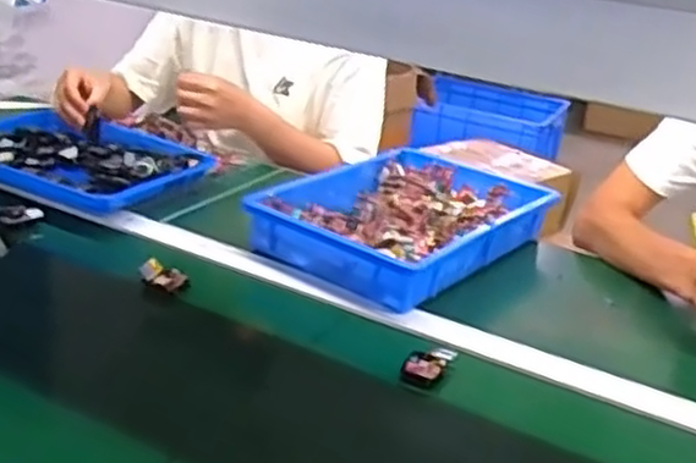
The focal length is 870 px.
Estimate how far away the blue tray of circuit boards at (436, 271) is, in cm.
105.1
